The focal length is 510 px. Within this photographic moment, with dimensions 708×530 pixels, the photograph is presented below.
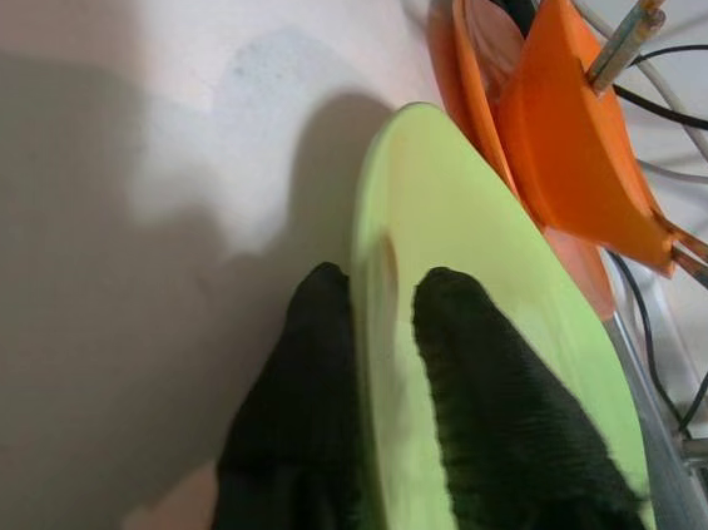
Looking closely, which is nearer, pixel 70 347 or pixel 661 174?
pixel 70 347

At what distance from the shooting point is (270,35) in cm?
13.4

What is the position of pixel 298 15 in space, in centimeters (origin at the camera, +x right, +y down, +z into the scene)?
(-1.6, -7.4, 14.9)

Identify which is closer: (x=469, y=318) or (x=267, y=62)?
(x=469, y=318)

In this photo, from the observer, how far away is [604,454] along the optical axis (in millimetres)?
61

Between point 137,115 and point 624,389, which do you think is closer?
point 137,115

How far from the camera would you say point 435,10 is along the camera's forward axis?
26.5 centimetres

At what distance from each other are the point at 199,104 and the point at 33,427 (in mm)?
68

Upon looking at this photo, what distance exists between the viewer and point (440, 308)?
0.274 ft

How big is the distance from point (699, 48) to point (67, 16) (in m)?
0.463

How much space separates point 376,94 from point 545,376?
132mm

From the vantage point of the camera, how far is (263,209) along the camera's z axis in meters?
0.111

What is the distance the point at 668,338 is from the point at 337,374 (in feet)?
1.753

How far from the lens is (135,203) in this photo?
8.7 cm

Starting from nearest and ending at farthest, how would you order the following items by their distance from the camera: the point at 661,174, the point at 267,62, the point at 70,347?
the point at 70,347 < the point at 267,62 < the point at 661,174

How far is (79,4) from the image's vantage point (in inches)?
3.49

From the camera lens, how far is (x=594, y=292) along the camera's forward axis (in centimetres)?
31.3

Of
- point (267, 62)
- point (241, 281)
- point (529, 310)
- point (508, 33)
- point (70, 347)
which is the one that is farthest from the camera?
point (508, 33)

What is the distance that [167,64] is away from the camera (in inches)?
3.99

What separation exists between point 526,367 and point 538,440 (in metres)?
0.011

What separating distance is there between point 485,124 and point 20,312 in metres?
0.197

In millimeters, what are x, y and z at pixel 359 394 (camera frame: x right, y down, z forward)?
(1, 17, 68)

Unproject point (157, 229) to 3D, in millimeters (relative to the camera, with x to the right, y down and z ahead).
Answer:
(-35, -6, 88)
